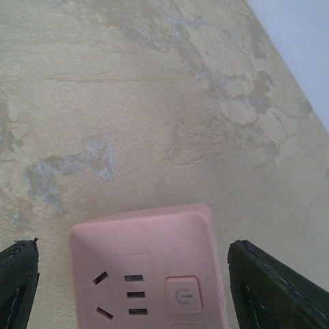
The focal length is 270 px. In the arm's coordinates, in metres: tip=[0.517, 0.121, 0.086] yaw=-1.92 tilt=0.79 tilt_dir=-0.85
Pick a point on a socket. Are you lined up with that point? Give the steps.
Socket: at (145, 274)
Going straight down, the gripper lands at: (126, 254)
Error right in the picture ≈ 0.007 m
Error up in the picture ≈ -0.007 m
Picture right, in the arm's axes = (cos(yaw), sin(yaw)) = (cos(-1.92), sin(-1.92)) = (-0.342, -0.940)
Picture up, in the arm's axes = (-sin(yaw), cos(yaw)) = (0.940, -0.342)
Move = error right × picture right + error up × picture up = 0.007 × (-0.342, -0.940) + (-0.007) × (0.940, -0.342) = (-0.009, -0.004) m
Goal = tip + move = (0.517, 0.121) + (-0.009, -0.004) = (0.508, 0.117) m
Distance to move = √((-0.009)² + (-0.004)²) = 0.010 m
Lined up (within 0.02 m)? 0.010 < 0.02, so yes
